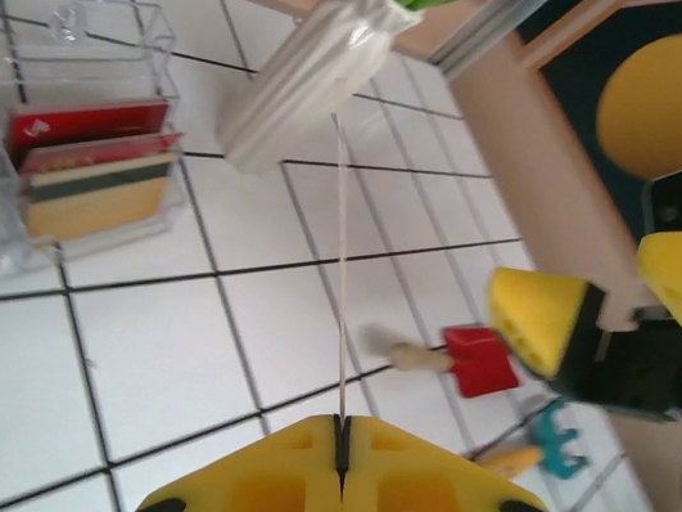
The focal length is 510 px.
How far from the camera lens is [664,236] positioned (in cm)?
17.3

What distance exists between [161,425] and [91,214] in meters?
0.127

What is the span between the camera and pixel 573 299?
0.273m

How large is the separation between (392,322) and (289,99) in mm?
215

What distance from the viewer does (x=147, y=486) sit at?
27.0 centimetres

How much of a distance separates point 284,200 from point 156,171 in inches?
5.66

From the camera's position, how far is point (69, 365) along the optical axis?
0.271m

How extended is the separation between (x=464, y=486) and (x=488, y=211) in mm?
649

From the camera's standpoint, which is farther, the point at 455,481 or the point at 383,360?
the point at 383,360

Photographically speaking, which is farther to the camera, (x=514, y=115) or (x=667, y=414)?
(x=514, y=115)

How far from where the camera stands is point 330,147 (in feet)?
1.678

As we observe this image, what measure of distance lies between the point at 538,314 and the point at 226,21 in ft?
1.322

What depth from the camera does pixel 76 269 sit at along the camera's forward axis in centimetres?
29.5

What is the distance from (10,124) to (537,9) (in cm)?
73.8

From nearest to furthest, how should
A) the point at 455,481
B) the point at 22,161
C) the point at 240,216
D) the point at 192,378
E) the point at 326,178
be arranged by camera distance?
the point at 455,481 < the point at 22,161 < the point at 192,378 < the point at 240,216 < the point at 326,178

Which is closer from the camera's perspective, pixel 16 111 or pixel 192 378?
pixel 16 111

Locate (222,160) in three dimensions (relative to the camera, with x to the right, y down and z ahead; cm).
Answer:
(-9.5, -7.7, 40.9)

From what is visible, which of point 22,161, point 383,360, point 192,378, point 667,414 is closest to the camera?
point 667,414

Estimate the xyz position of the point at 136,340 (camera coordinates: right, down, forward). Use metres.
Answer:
(-0.122, 0.050, 0.301)

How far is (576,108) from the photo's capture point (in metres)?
0.716

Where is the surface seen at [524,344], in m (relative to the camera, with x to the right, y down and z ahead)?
(0.097, 0.046, 0.268)

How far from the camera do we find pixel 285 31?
0.550 metres

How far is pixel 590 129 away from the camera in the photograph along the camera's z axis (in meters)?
0.704
